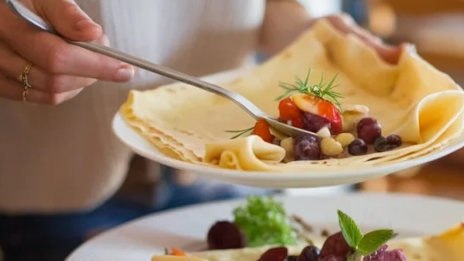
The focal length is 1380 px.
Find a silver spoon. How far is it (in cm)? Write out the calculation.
Location: (157, 70)
Edges: (5, 3), (309, 134)
Size in the image = √((309 - 5)² + (134 - 3)²) = 331 px
True size ≈ 19.2 cm
Depth = focal length × true size / size in the image = 1380 × 19.2 / 331 = 80.0 cm
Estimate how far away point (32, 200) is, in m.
1.075
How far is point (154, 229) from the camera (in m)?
0.915
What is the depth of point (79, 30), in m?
0.794
